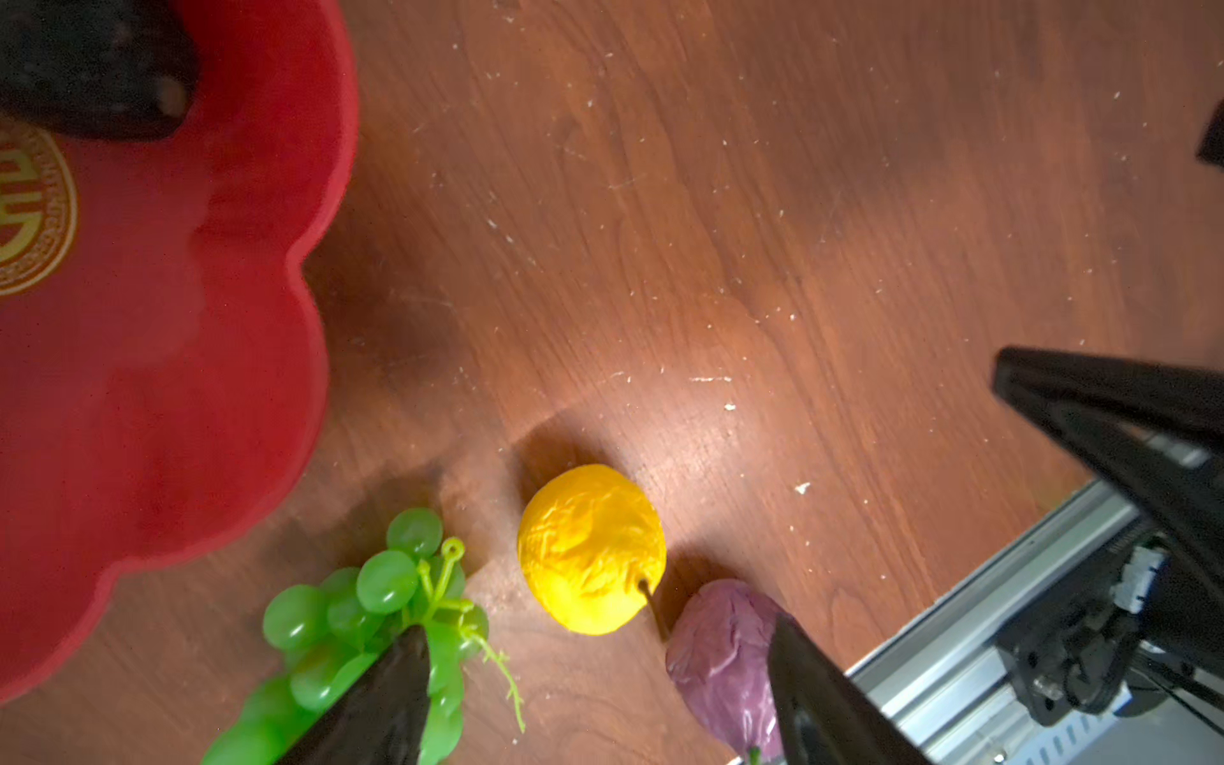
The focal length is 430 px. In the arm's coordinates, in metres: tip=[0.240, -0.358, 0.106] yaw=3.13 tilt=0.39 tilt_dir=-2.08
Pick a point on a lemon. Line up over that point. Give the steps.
Lemon: at (593, 546)
Going straight down, the gripper lands at: (570, 535)
Gap right in the picture ≈ 0.007 m
Gap up in the picture ≈ -0.003 m
Picture right, in the arm's axes = (cos(yaw), sin(yaw)) = (cos(3.13), sin(3.13)) = (-1.000, 0.012)
Picture up, in the arm's axes = (-sin(yaw), cos(yaw)) = (-0.012, -1.000)
Move = gap right × picture right + gap up × picture up = 0.007 × (-1.000, 0.012) + (-0.003) × (-0.012, -1.000) = (-0.007, 0.003) m
Target = tip + move = (0.240, -0.358) + (-0.007, 0.003) = (0.233, -0.355) m
Distance to move = √((-0.007)² + 0.003²) = 0.008 m
Lined up before moving (within 0.02 m)? 0.008 < 0.02, so yes
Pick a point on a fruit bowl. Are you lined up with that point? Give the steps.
Fruit bowl: at (163, 354)
Going straight down, the gripper lands at: (570, 535)
Gap right in the picture ≈ -0.135 m
Gap up in the picture ≈ 0.055 m
Picture right, in the arm's axes = (cos(yaw), sin(yaw)) = (cos(3.13), sin(3.13)) = (-1.000, 0.012)
Picture up, in the arm's axes = (-sin(yaw), cos(yaw)) = (-0.012, -1.000)
Move = gap right × picture right + gap up × picture up = -0.135 × (-1.000, 0.012) + 0.055 × (-0.012, -1.000) = (0.134, -0.057) m
Target = tip + move = (0.240, -0.358) + (0.134, -0.057) = (0.374, -0.415) m
Distance to move = √(0.134² + (-0.057)²) = 0.146 m
Lined up (within 0.02 m)? 0.146 ≥ 0.02, so no
